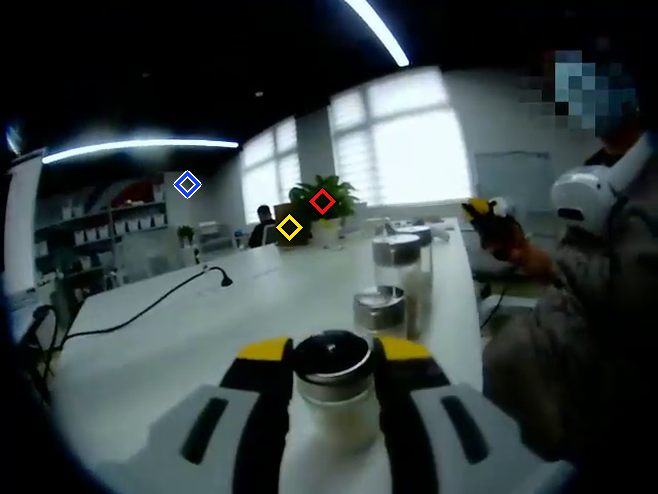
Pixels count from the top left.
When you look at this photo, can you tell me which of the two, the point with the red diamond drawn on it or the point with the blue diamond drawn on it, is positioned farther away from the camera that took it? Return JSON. {"result": "point with the blue diamond drawn on it"}
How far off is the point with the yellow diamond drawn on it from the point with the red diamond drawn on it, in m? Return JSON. {"result_m": 0.25}
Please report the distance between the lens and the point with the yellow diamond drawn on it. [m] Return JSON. {"result_m": 1.20}
